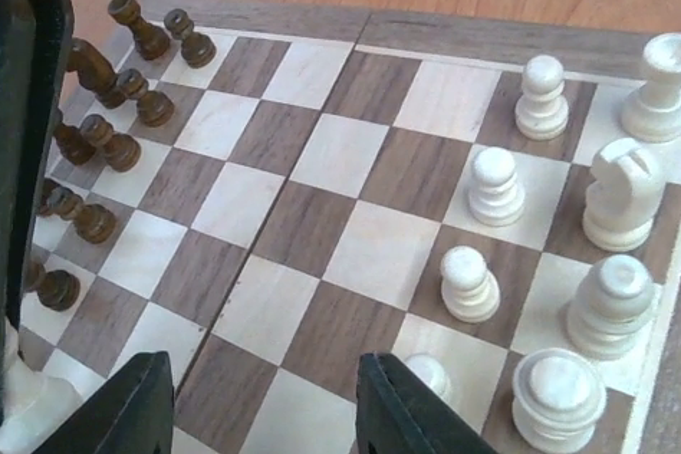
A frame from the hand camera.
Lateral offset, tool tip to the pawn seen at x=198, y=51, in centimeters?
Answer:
left by 3 centimeters
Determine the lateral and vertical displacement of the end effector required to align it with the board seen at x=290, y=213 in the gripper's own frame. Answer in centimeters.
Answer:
right by 1 centimeter, down by 2 centimeters
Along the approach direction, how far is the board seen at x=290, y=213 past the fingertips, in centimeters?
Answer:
11 centimeters
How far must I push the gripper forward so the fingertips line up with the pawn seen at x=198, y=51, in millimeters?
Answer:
183 millimeters
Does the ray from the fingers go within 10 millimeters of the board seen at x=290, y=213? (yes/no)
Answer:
no
